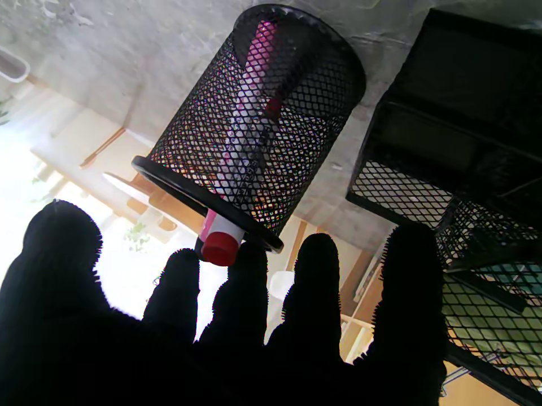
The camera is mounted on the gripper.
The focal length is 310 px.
> What's the camera's distance to the red cap? No need to be exact. Tell me briefly.
Measured from the camera, the red cap is 12 cm away.
